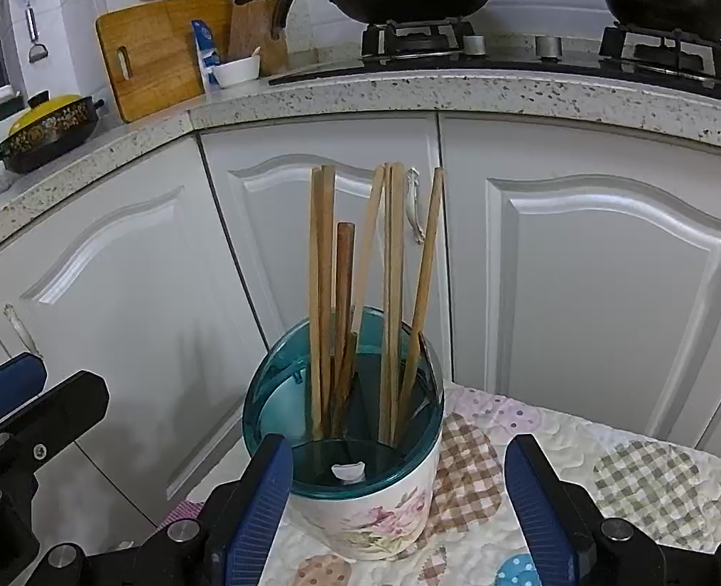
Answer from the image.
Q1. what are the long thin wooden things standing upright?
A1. they look like wooden chopsticks.

Q2. Which is farther out, point (302,183) or point (695,346)?
A2. point (302,183)

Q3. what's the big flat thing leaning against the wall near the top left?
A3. a wooden cutting board

Q4. which is nearer, point (658,89) or the white floral utensil cup at (371,504)
A4. the white floral utensil cup at (371,504)

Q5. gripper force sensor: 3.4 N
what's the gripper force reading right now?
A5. the gripper force reads 3.4 N.

Q6. Between point (300,418) and point (565,204), which is further from where the shot was taken?
A6. point (565,204)

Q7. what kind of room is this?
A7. it's a kitchen, with a stove and white cabinets.

